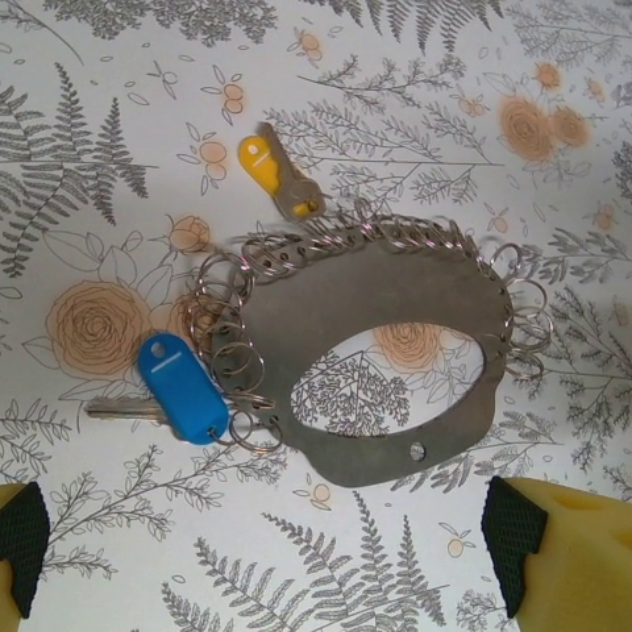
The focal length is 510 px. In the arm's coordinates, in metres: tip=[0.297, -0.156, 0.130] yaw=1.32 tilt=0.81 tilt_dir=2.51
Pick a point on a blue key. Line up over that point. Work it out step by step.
Blue key: at (182, 386)
Going straight down, the gripper lands at: (155, 487)
Gap right in the picture ~ 0.008 m
Gap up in the picture ~ 0.038 m
Picture right, in the arm's axes = (cos(yaw), sin(yaw)) = (cos(1.32), sin(1.32)) = (0.248, 0.969)
Picture up, in the arm's axes = (-sin(yaw), cos(yaw)) = (-0.969, 0.248)
Move = gap right * picture right + gap up * picture up = 0.008 * (0.248, 0.969) + 0.038 * (-0.969, 0.248) = (-0.035, 0.017) m
Goal = tip + move = (0.297, -0.156) + (-0.035, 0.017) = (0.262, -0.139) m
Distance to move = sqrt((-0.035)**2 + 0.017**2) = 0.039 m
Lined up before the move (within 0.02 m)? 0.039 >= 0.02, so no
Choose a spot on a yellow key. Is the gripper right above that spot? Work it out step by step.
Yellow key: at (263, 161)
Going straight down, the gripper lands at: (155, 487)
Gap right in the picture ~ 0.044 m
Gap up in the picture ~ 0.149 m
Picture right, in the arm's axes = (cos(yaw), sin(yaw)) = (cos(1.32), sin(1.32)) = (0.248, 0.969)
Picture up, in the arm's axes = (-sin(yaw), cos(yaw)) = (-0.969, 0.248)
Move = gap right * picture right + gap up * picture up = 0.044 * (0.248, 0.969) + 0.149 * (-0.969, 0.248) = (-0.133, 0.080) m
Goal = tip + move = (0.297, -0.156) + (-0.133, 0.080) = (0.164, -0.076) m
Distance to move = sqrt((-0.133)**2 + 0.080**2) = 0.155 m
Lined up (within 0.02 m)? 0.155 >= 0.02, so no
